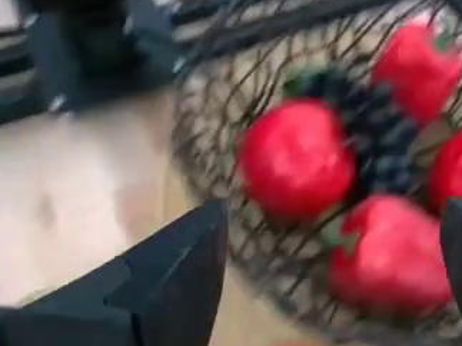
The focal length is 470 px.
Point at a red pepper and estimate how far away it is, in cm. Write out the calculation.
Position in the image: (386, 278)
Opposite edges: (386, 312), (402, 197)
Size in pixels = √((402 − 386)² + (312 − 197)²) = 116 px
True size ≈ 7.2 cm
Depth = focal length × true size ÷ size in pixels = 470 × 7.2 ÷ 116 = 29.2 cm
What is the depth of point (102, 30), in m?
0.367
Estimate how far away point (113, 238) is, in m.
0.341
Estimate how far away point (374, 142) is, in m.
0.346
